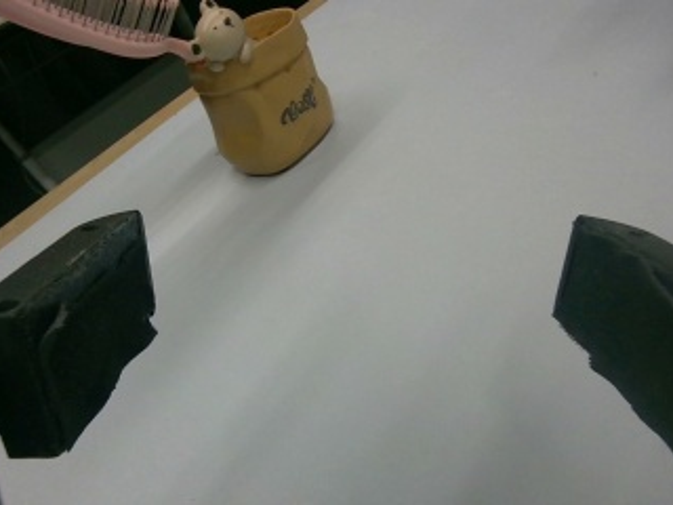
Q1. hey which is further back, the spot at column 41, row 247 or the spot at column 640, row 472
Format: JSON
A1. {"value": "spot at column 41, row 247"}

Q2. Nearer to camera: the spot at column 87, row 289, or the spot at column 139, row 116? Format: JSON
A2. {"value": "spot at column 87, row 289"}

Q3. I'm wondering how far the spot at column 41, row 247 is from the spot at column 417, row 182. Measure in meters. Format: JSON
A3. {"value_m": 0.287}

